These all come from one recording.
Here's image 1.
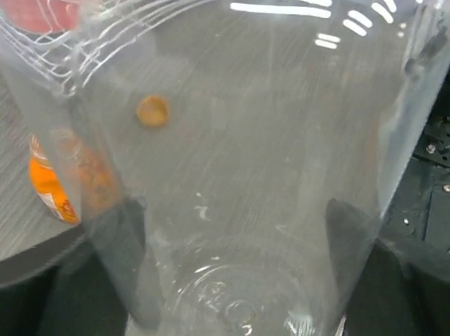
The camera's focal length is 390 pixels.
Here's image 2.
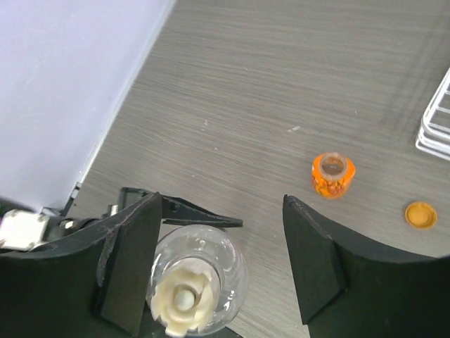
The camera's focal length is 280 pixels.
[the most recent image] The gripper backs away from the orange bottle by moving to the left.
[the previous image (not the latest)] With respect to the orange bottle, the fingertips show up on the right side of the frame.
